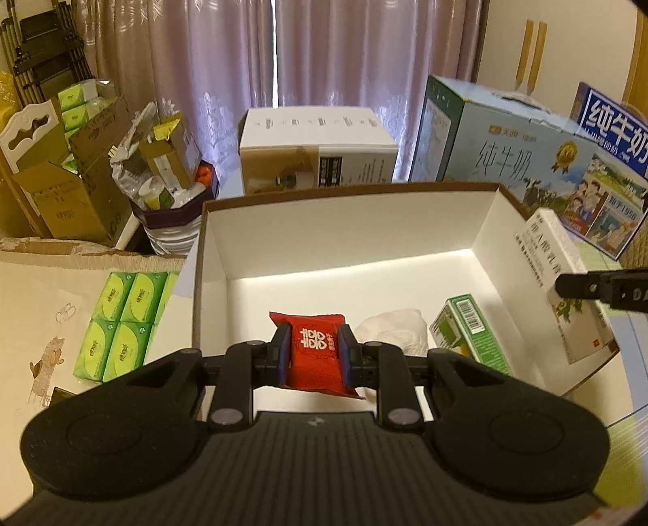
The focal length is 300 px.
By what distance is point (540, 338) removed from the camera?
0.267 meters

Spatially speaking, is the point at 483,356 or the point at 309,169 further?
the point at 309,169

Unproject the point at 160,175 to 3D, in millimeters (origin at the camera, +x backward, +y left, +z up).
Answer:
(-779, 454, 240)

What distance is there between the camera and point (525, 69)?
610mm

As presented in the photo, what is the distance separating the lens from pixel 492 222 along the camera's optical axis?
1.118 feet

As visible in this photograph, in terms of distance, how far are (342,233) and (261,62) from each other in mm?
1078

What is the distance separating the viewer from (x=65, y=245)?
74.3cm

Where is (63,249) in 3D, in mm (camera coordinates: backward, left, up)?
(-737, 834, 27)

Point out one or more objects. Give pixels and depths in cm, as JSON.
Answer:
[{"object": "small green carton", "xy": [472, 334], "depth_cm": 24.4}, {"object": "white carton", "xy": [316, 150], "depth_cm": 31.5}, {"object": "open white box", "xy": [348, 202], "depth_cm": 29.6}, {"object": "red snack packet", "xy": [316, 356], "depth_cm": 13.1}, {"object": "full bin", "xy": [170, 194], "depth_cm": 80.3}, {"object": "white crumpled wad", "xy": [395, 332], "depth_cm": 25.0}]

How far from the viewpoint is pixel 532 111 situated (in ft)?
0.996

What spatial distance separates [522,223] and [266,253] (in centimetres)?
29.3

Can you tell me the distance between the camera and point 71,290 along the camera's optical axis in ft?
2.110

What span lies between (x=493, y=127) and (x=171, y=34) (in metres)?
1.326

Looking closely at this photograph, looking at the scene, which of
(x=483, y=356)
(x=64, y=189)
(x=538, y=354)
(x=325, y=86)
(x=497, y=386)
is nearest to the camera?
(x=497, y=386)

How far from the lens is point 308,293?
339mm

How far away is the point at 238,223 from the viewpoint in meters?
0.287

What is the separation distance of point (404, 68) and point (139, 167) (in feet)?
3.479

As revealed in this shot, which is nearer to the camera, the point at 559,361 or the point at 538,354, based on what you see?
the point at 559,361
